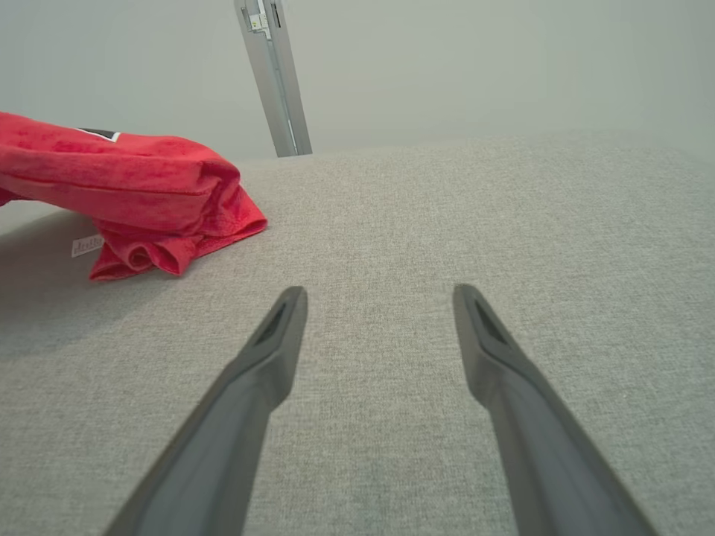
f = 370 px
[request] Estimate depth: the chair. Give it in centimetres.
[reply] I can't see the chair here.
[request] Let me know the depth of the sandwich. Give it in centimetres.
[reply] I'd need a view that shows the sandwich, and this one doesn't.
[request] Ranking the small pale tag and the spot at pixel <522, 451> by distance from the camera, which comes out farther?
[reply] Between the spot at pixel <522, 451> and the small pale tag, the one that lies farther from the camera is the small pale tag.
